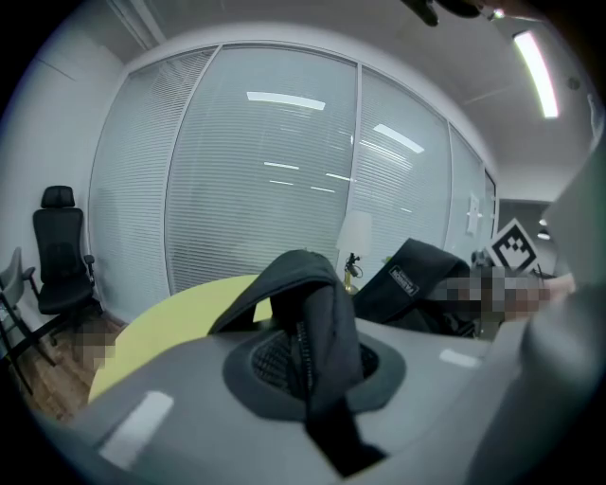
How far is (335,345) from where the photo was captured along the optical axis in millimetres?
69

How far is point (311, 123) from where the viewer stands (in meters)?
0.703

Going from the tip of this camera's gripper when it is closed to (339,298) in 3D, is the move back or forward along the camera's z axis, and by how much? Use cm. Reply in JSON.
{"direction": "back", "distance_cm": 3.5}

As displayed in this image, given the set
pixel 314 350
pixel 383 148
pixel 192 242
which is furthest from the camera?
pixel 383 148

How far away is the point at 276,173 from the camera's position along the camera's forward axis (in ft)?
2.378

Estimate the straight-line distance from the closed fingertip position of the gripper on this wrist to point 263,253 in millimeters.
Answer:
714

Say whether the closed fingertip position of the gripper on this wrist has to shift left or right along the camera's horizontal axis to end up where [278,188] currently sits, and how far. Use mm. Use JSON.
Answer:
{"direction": "left", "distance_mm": 152}

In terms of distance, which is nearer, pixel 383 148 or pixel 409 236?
pixel 383 148

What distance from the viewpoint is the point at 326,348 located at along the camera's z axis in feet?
0.227

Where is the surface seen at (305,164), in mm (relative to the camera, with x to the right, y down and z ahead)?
(0, -437, 741)

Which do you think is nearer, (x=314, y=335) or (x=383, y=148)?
(x=314, y=335)

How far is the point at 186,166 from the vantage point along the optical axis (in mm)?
619

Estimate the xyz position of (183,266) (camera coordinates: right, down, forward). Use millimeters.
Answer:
(-743, 149, 706)

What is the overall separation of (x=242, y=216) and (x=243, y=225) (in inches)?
2.04

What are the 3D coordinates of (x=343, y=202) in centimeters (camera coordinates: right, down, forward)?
(22.3, -23.6, 81.0)

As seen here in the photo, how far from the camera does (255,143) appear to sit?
26.57 inches

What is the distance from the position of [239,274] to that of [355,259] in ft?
2.101

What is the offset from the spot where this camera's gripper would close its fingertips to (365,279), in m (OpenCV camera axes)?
(0.417, 0.212, 0.830)

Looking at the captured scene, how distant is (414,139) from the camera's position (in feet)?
2.714

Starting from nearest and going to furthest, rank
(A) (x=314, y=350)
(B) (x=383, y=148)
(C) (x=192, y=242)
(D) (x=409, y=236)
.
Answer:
1. (A) (x=314, y=350)
2. (C) (x=192, y=242)
3. (B) (x=383, y=148)
4. (D) (x=409, y=236)

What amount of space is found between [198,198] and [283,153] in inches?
21.13

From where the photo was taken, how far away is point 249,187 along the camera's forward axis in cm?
71.1

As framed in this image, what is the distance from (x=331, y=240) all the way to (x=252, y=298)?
784mm

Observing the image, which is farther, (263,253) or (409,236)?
(409,236)

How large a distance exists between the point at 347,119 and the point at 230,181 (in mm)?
817

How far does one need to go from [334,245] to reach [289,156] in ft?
1.892

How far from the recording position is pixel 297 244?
0.806 m
